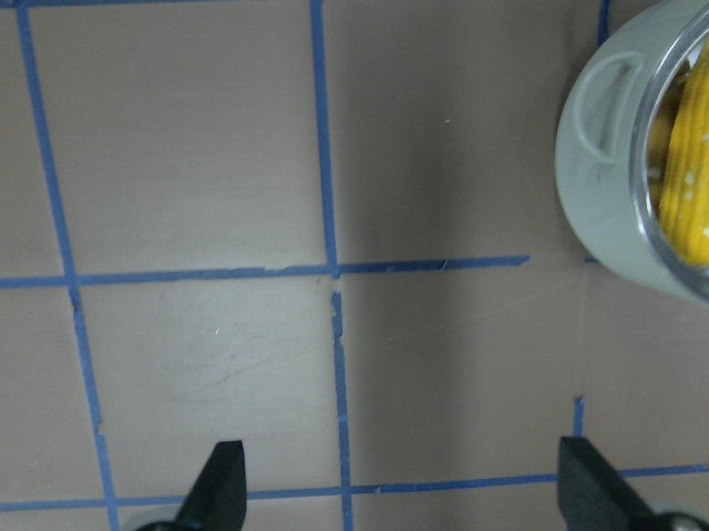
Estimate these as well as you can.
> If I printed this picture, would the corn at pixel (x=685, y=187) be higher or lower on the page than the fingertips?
higher
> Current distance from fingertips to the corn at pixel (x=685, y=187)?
37.1cm
